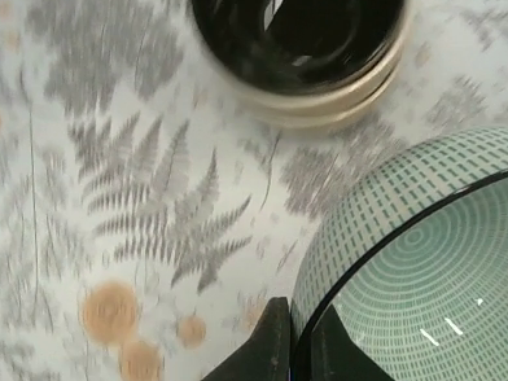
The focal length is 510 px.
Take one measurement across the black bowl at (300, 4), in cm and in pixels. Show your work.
Physical size ≈ 10.8 cm
Opposite edges: (192, 10), (403, 10)
Size in pixels = 403 - 192 = 211 px
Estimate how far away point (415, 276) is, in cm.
18.1
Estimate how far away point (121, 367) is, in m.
0.327
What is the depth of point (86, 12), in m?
0.381
